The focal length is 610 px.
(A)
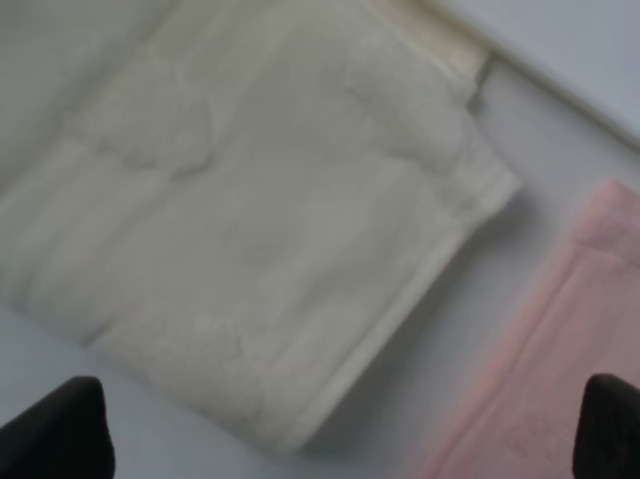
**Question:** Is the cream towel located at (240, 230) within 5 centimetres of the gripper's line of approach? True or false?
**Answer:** true

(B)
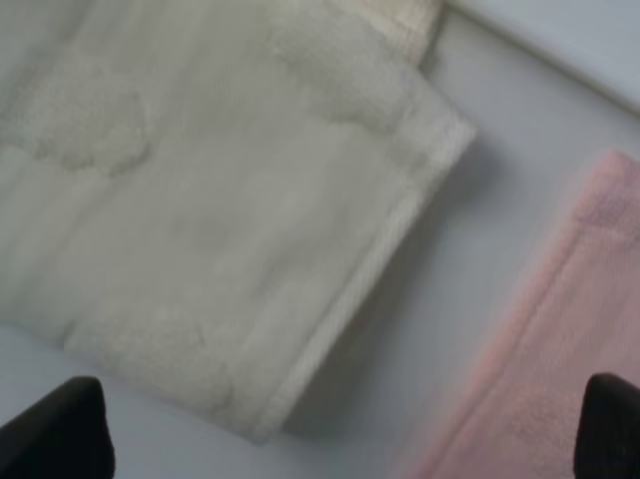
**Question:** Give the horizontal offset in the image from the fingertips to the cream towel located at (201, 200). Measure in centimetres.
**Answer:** left by 3.4 centimetres

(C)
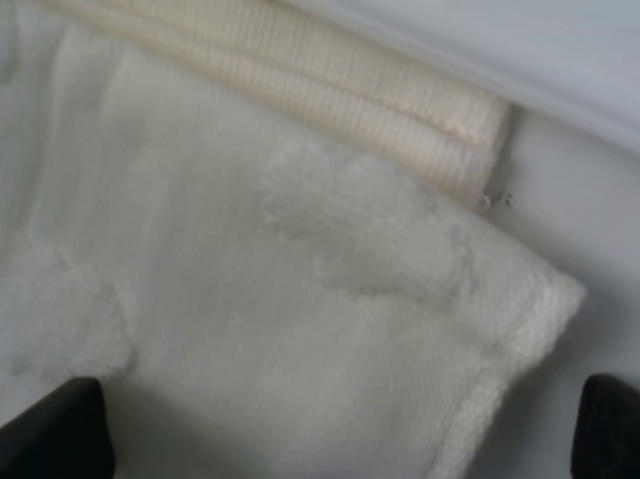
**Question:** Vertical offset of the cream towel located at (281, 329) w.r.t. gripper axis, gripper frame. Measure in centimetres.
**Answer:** up by 1.3 centimetres

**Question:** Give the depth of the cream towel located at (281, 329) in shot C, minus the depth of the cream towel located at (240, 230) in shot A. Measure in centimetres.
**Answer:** -5.7 centimetres

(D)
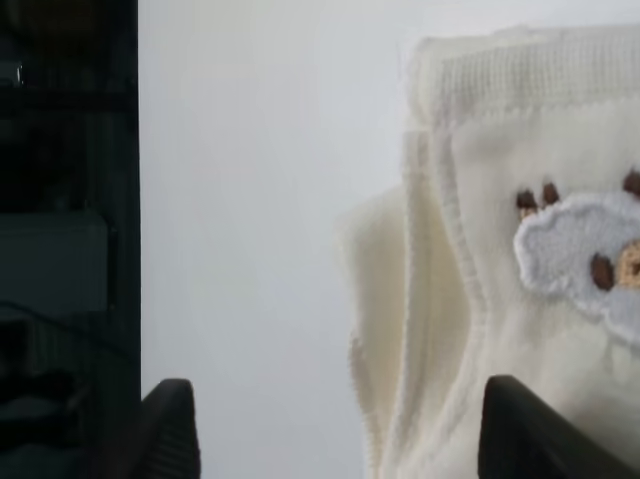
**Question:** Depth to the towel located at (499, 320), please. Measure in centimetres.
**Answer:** 13.9 centimetres

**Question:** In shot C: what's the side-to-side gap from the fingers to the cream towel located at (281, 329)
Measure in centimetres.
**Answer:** left by 1.0 centimetres

